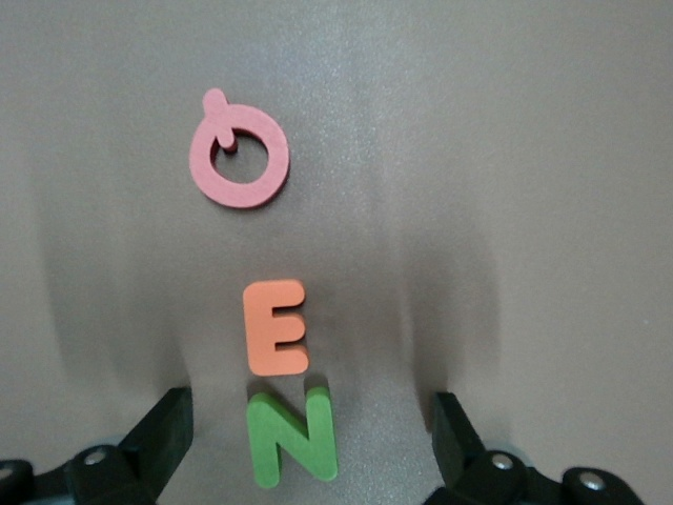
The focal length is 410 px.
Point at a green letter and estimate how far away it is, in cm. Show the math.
Location: (274, 428)
Edge pixels: (250, 442), (334, 433)
Size in pixels = √((334 − 250)² + (442 − 433)²) = 84 px
Actual size ≈ 2.9 cm
Depth = focal length × actual size ÷ size in pixels = 410 × 2.9 ÷ 84 = 14.2 cm
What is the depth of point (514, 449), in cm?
15.1
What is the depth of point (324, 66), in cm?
13.8
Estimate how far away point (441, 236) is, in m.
0.143
